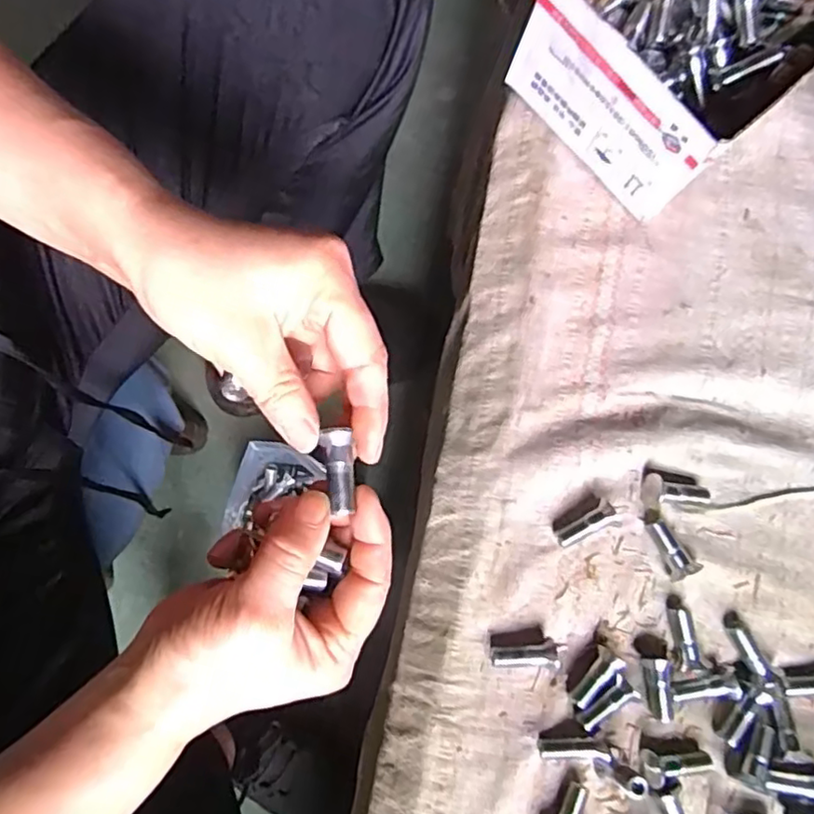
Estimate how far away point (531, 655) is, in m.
0.360
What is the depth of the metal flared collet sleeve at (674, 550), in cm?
36.8
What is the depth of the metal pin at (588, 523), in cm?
36.9
